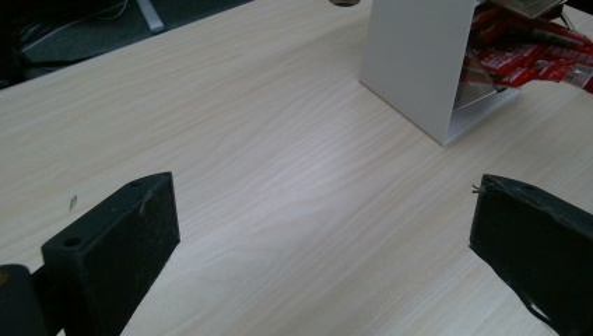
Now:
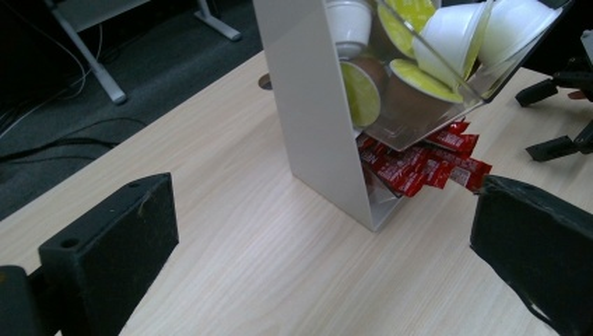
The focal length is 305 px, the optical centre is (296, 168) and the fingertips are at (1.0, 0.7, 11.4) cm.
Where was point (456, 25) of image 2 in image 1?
out of view
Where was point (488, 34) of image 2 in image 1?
out of view
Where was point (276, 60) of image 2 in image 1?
out of view
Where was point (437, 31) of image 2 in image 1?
out of view
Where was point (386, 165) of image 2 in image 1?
[491, 56]
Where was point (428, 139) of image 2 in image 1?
[550, 31]
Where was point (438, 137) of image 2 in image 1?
[563, 30]
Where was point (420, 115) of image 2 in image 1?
out of view
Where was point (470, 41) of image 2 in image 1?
out of view
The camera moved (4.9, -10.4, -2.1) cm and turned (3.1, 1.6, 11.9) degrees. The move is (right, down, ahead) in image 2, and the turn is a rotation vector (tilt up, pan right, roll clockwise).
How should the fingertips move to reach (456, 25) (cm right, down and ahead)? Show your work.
Same point in image 1: out of view, so can't triangulate
Depth by eye ≈ 17.8 cm
Right of the camera = (x − centre x) × depth ÷ focal length = (456 − 296) × 17.8 ÷ 305 = 9.3 cm
Down from the camera = (y − centre y) × depth ÷ focal length = (25 − 168) × 17.8 ÷ 305 = -8.3 cm
From the fingertips = (right, down, depth) − fingertips = (9.3, -8.3, 17.8) − (1.0, 0.7, 11.4) = (8.3, -9.0, 6.4) cm
Would closing now pinch that exact spot? no
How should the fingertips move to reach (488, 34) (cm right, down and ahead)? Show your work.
Same point in image 1: out of view, so can't triangulate
Depth by eye ≈ 20.7 cm
Right of the camera ≈ 13.2 cm
Down from the camera ≈ -9.2 cm
From the fingertips = (right, down, depth) − fingertips = (13.2, -9.2, 20.7) − (1.0, 0.7, 11.4) = (12.2, -9.9, 9.3) cm
Would closing now pinch that exact spot? no
